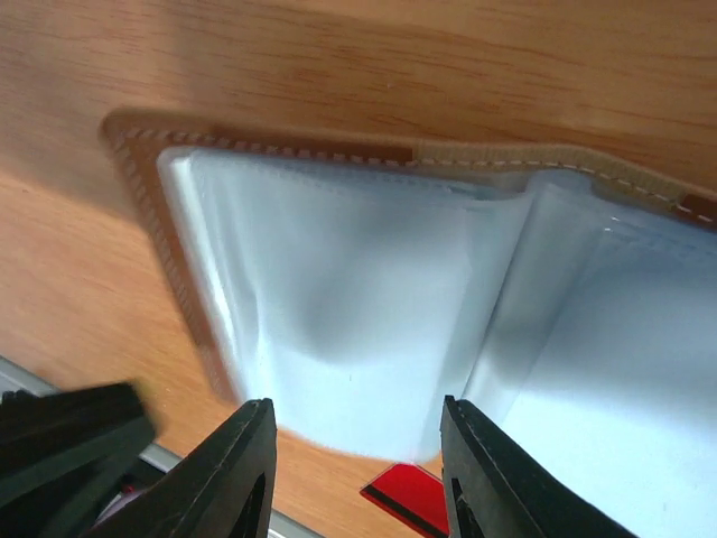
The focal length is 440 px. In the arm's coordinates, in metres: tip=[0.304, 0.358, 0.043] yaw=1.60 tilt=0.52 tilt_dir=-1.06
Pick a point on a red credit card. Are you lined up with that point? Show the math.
Red credit card: pixel (407, 492)
Spot straight below the gripper: (390, 365)
Offset right in the image ≈ 0.005 m
Offset up in the image ≈ -0.099 m
Image right, in the arm's axes = (cos(yaw), sin(yaw)) = (cos(1.60), sin(1.60)) = (-0.029, 1.000)
Image up, in the arm's axes = (-sin(yaw), cos(yaw)) = (-1.000, -0.029)
Move = offset right × image right + offset up × image up = 0.005 × (-0.029, 1.000) + (-0.099) × (-1.000, -0.029) = (0.099, 0.008) m
Target = tip + move = (0.304, 0.358) + (0.099, 0.008) = (0.403, 0.366) m
Distance to move = √(0.099² + 0.008²) = 0.099 m
Lined up (within 0.02 m)? 0.099 ≥ 0.02, so no
